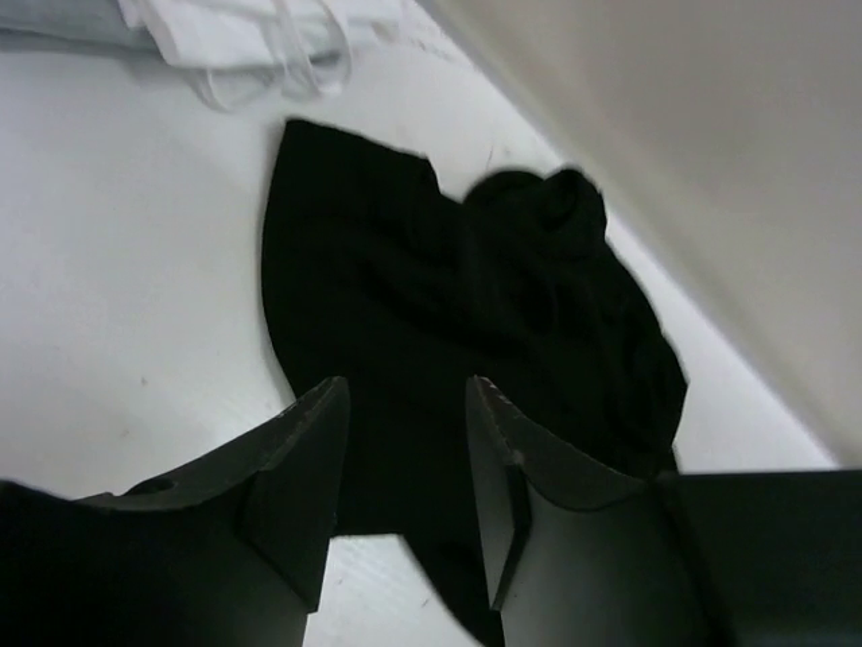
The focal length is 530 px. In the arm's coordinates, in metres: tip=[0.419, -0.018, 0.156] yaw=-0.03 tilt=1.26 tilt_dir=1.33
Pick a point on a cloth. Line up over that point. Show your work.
Cloth: pixel (406, 290)
Spot straight below the gripper: (254, 437)
Offset right in the picture ~ 0.079 m
Offset up in the picture ~ 0.092 m
Picture right, in the arm's axes = (cos(yaw), sin(yaw)) = (cos(-0.03), sin(-0.03)) = (1.000, -0.030)
Picture up, in the arm's axes = (-sin(yaw), cos(yaw)) = (0.030, 1.000)
Move = offset right * picture right + offset up * picture up = 0.079 * (1.000, -0.030) + 0.092 * (0.030, 1.000) = (0.082, 0.090) m
Target = tip + move = (0.419, -0.018) + (0.082, 0.090) = (0.501, 0.072) m
Distance to move = sqrt(0.082**2 + 0.090**2) = 0.122 m
Lined up already (within 0.02 m)? 0.122 >= 0.02, so no
